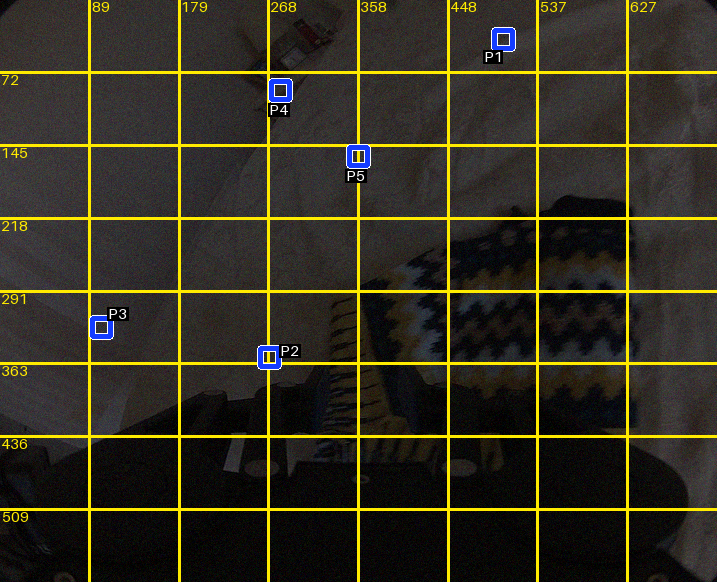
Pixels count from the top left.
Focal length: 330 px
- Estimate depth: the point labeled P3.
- About 0.957 m
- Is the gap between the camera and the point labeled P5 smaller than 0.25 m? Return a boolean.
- False
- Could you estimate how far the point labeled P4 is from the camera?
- About 1.314 m
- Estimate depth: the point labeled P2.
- About 0.354 m
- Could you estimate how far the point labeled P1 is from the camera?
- About 0.397 m
